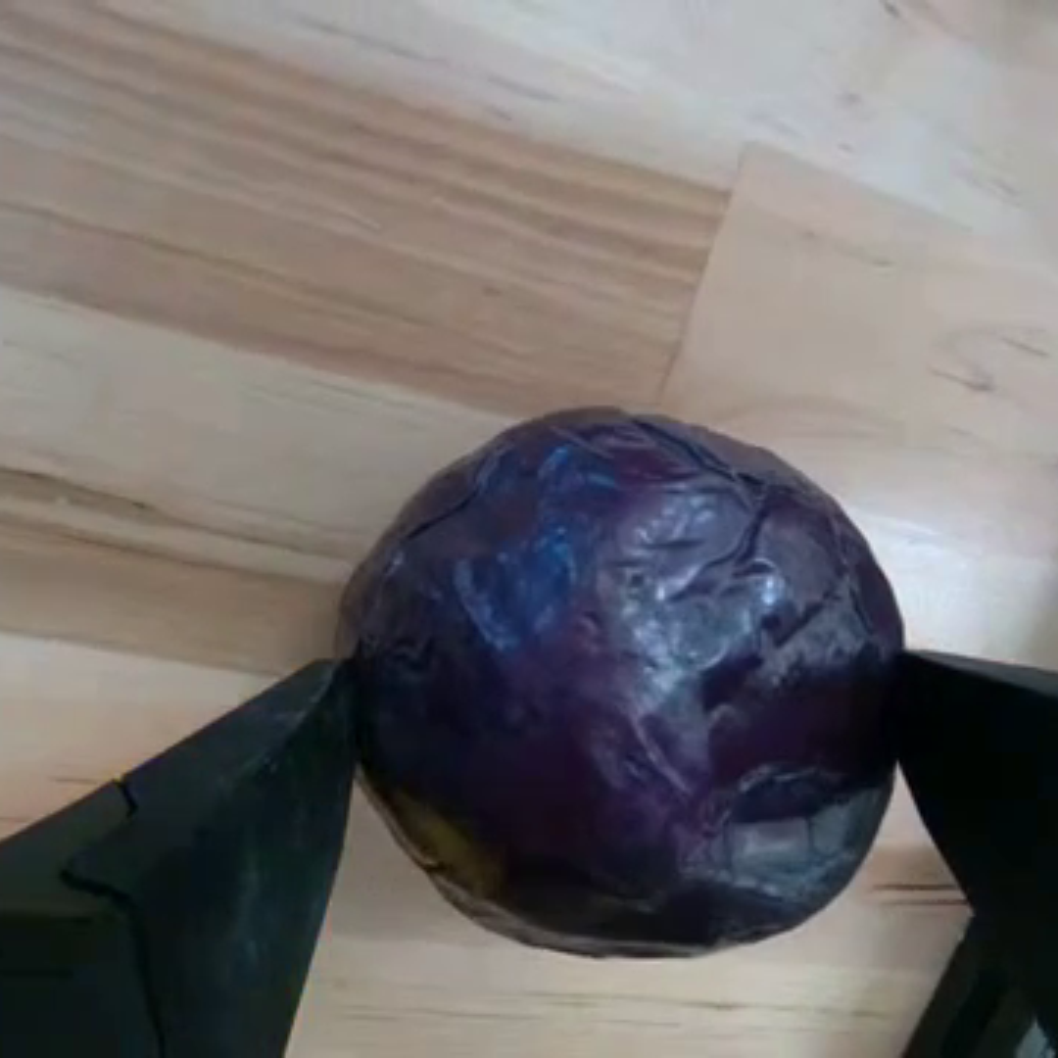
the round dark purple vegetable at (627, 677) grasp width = 5.8 cm
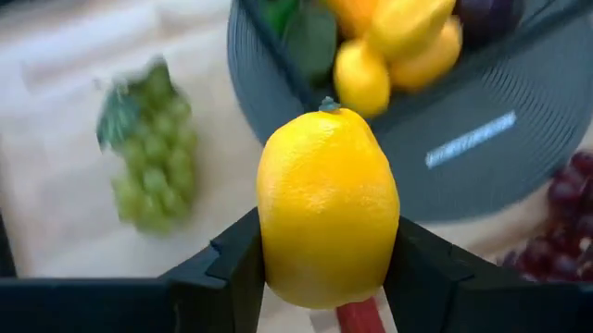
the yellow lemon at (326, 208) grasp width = 4.0 cm
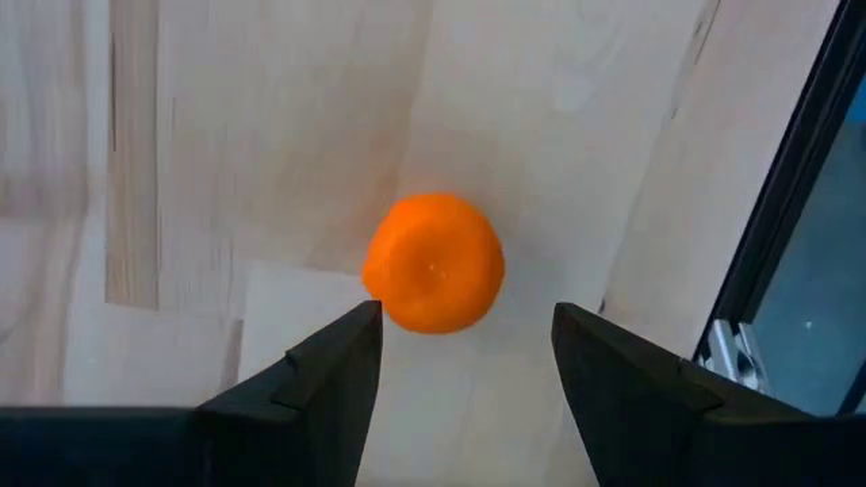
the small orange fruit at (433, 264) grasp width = 4.4 cm
